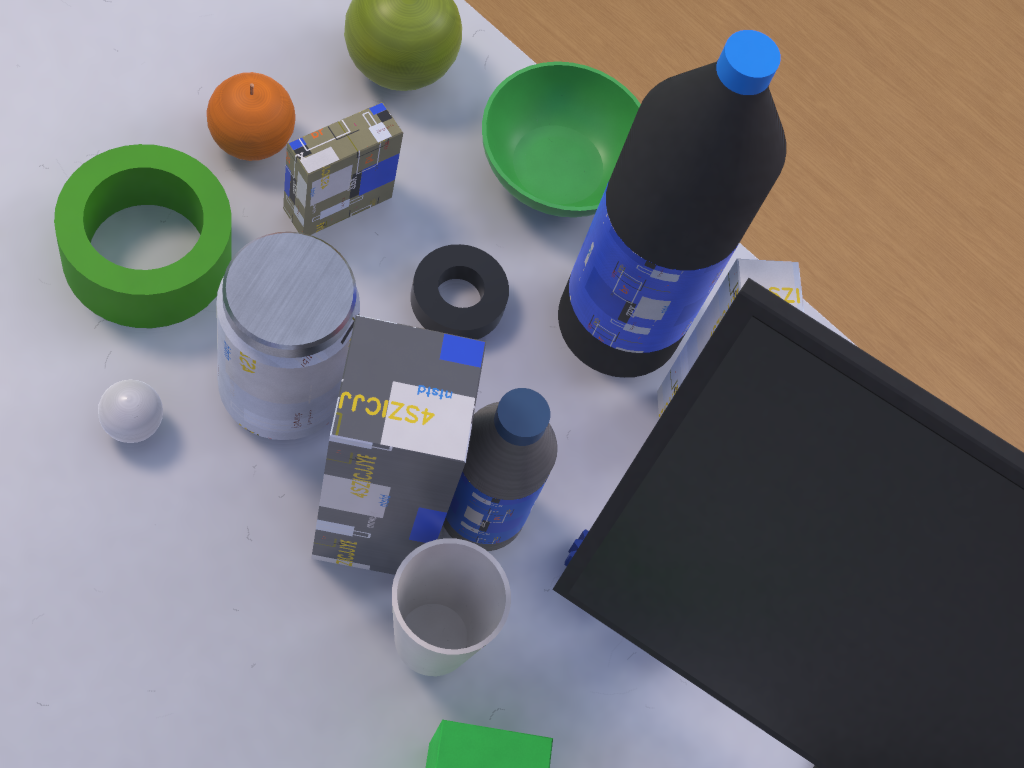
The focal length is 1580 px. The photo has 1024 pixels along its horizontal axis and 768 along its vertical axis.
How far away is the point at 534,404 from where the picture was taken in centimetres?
88.5

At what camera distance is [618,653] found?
1.002 metres

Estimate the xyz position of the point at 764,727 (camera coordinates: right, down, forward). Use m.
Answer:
(0.145, 0.197, 0.907)

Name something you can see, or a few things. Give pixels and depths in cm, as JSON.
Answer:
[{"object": "bowl", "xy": [557, 135], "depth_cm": 115.1}, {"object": "jar", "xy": [284, 334], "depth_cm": 90.5}]

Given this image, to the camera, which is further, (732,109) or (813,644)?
(732,109)

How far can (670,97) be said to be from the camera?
2.846 ft

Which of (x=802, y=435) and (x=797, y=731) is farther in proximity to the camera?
(x=797, y=731)

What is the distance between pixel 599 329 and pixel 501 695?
24.4 centimetres

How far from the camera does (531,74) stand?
3.700ft

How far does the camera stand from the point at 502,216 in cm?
112.0

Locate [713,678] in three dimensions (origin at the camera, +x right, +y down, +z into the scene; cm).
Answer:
(11.4, 16.6, 89.2)

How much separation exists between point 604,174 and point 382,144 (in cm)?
18.6

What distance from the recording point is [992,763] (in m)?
0.775

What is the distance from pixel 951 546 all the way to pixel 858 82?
1758mm

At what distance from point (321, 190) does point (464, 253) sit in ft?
0.355

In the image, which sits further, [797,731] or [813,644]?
[797,731]

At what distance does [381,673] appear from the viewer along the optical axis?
0.972 meters

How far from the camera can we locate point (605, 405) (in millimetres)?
1072
